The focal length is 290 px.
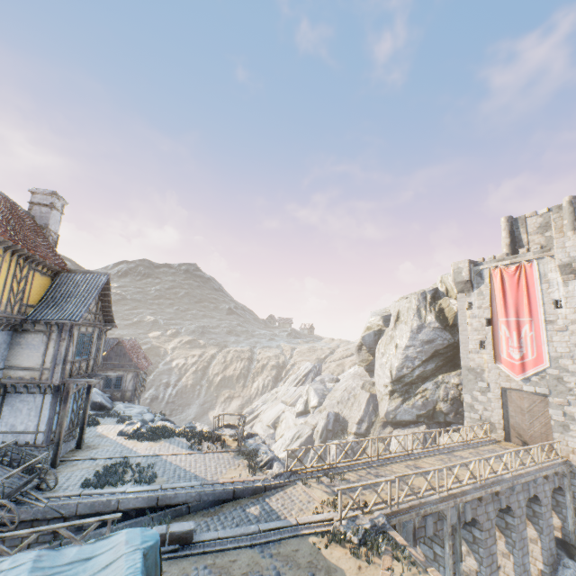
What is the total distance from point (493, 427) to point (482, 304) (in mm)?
9719

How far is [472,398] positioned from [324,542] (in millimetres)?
20429

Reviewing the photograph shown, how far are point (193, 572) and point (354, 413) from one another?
2991 centimetres

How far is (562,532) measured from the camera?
18.1 m

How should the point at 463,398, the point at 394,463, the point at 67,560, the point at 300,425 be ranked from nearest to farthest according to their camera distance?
the point at 67,560
the point at 394,463
the point at 463,398
the point at 300,425

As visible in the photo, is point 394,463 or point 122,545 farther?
point 394,463

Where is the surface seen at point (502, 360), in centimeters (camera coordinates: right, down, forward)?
(1683, 568, 2258)

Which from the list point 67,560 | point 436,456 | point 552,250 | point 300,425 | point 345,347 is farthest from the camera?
point 345,347

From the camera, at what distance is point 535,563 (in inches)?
658

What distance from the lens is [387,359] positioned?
33.1 meters

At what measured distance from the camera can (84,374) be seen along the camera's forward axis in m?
16.5

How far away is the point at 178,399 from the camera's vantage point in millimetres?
53062

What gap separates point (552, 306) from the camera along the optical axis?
20469 millimetres

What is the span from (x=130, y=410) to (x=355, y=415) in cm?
2421

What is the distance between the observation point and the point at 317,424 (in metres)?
37.4

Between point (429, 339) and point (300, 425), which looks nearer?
point (429, 339)

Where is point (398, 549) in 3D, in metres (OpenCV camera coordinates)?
(3.67, 8.70, 9.58)

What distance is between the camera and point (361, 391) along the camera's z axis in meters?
37.5

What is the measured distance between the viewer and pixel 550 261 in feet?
68.6

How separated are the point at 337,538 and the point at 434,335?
932 inches

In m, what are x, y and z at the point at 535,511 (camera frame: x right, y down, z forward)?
(14.64, 13.25, 17.06)

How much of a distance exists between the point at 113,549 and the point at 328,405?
122ft

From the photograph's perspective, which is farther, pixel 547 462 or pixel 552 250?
pixel 552 250
